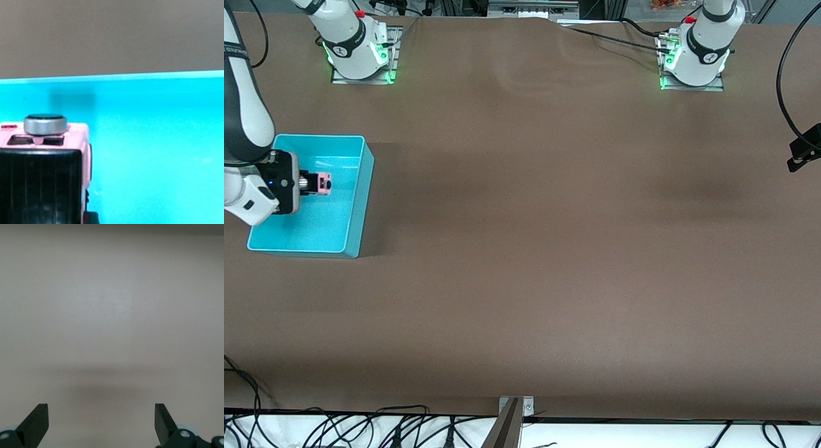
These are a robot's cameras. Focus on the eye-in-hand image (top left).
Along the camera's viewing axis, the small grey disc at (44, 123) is 14.5 centimetres out.
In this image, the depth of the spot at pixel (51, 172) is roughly 13.3 centimetres.
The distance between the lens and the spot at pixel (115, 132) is 32.0 centimetres.
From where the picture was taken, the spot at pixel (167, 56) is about 29.6 centimetres away.
